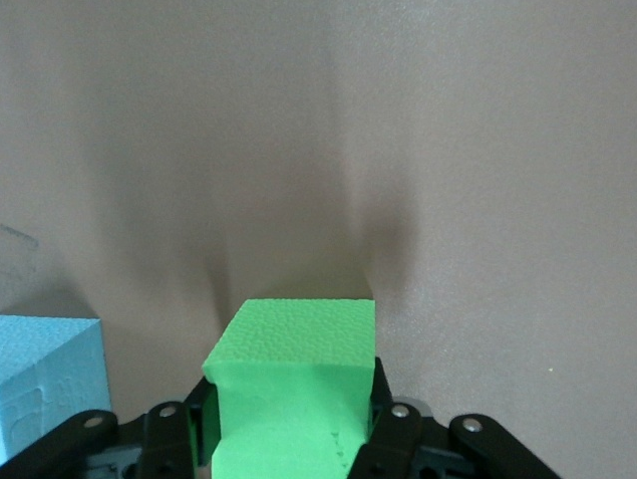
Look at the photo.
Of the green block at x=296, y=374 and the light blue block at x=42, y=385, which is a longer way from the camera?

The light blue block.

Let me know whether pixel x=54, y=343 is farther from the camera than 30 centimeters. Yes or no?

No.

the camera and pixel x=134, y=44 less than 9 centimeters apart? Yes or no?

No.

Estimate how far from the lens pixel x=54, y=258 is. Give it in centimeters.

About 18.9 centimeters.

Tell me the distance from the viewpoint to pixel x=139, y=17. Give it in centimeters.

About 16.4 centimeters.

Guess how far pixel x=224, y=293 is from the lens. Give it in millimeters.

About 185 millimeters.

